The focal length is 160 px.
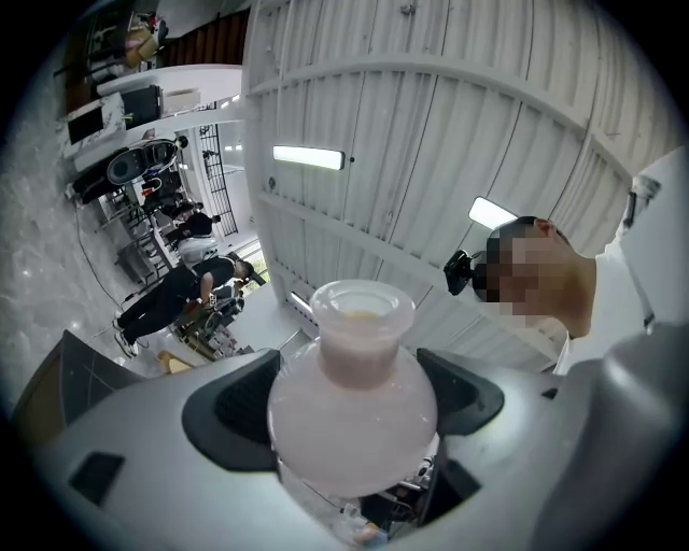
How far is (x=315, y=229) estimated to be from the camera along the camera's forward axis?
2629 millimetres

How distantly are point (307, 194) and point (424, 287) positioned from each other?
2.176 m

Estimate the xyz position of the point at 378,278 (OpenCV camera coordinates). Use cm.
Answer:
(45.5, 6.2, 239.9)

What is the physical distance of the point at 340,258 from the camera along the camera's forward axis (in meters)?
2.655

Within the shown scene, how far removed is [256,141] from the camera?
7.270 ft

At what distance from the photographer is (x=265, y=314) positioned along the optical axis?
5014mm

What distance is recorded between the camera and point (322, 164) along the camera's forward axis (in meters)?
1.522

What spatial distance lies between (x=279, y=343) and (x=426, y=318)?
4.251 metres

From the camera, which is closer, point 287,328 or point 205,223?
point 205,223

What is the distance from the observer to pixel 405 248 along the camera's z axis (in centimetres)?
186.8

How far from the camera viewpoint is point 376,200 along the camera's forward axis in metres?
1.765

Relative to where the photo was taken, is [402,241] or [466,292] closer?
[466,292]

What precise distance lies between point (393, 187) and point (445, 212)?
1.931 feet

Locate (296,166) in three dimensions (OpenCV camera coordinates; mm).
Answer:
(-772, -1626, 2127)

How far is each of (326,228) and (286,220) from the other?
1245 mm

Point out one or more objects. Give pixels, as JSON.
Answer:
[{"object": "bottle", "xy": [351, 400]}]

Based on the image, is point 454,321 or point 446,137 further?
point 454,321

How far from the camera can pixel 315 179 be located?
206.7 cm
